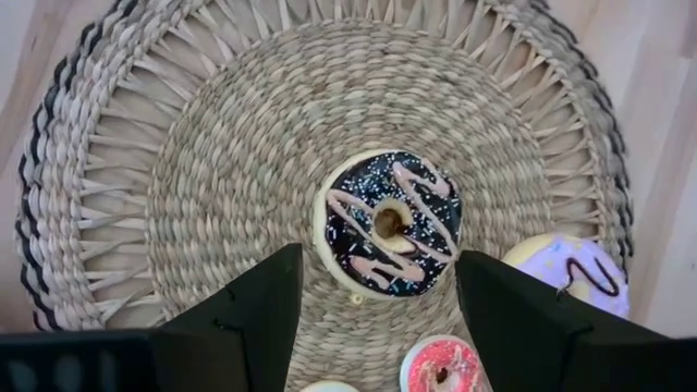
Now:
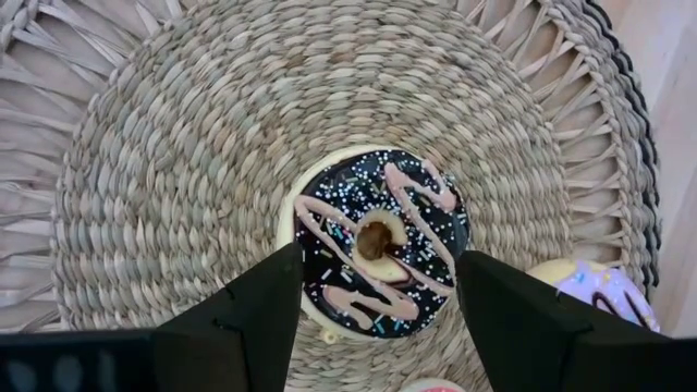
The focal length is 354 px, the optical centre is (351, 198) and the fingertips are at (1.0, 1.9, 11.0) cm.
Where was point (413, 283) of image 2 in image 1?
[419, 253]
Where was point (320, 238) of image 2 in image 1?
[347, 220]
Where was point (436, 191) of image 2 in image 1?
[433, 181]
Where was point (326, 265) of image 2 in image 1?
[352, 240]
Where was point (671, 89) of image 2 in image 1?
[634, 90]
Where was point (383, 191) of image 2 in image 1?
[392, 183]
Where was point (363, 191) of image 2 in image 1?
[377, 183]
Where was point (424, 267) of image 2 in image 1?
[427, 240]
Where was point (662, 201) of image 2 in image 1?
[632, 184]
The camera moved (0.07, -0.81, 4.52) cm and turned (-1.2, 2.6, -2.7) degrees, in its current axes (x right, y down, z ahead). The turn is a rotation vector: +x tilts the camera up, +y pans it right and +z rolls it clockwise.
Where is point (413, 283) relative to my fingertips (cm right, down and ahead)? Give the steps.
Match in image 1: (419, 253)
Lens distortion: small
With the camera's turn undone = (419, 253) rotated by (1.2, -2.6, 2.7) degrees = (400, 248)
Disparity in y = 248 - 283 = -35 px
Pixels from centre = 248 - 198 = 50 px
Depth = (focal length * move down - pixels from centre * move ahead) / disparity = (354 * (-0.81) - 50 * 4.52) / (-35) = (-286.74 - 226) / (-35) = -512.74 / (-35) = 14.6 cm
Right of the camera = (x - centre x) * depth / focal length = (413 - 351) * 14.6 / 354 = 2.6 cm
Down from the camera = (y - centre y) * depth / focal length = (283 - 198) * 14.6 / 354 = 3.5 cm
Offset = (right, down, depth) - fingertips = (2.6, 3.5, 14.6) - (1.0, 1.9, 11.0) = (1.6, 1.6, 3.6) cm
Would closing now pinch that exact spot? no
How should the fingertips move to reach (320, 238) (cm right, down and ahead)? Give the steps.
Match in image 1: (347, 220)
Lens distortion: small
With the camera's turn undone = (347, 220) rotated by (1.2, -2.6, 2.7) degrees = (330, 212)
Disparity in y = 212 - 238 = -26 px
Pixels from centre = 212 - 198 = 14 px
Depth = (focal length * move down - pixels from centre * move ahead) / disparity = (354 * (-0.81) - 14 * 4.52) / (-26) = (-286.74 - 63.28) / (-26) = -350.02 / (-26) = 13.5 cm
Right of the camera = (x - centre x) * depth / focal length = (320 - 351) * 13.5 / 354 = -1.2 cm
Down from the camera = (y - centre y) * depth / focal length = (238 - 198) * 13.5 / 354 = 1.5 cm
Offset = (right, down, depth) - fingertips = (-1.2, 1.5, 13.5) - (1.0, 1.9, 11.0) = (-2.2, -0.4, 2.5) cm
Would closing now pinch that exact spot? no
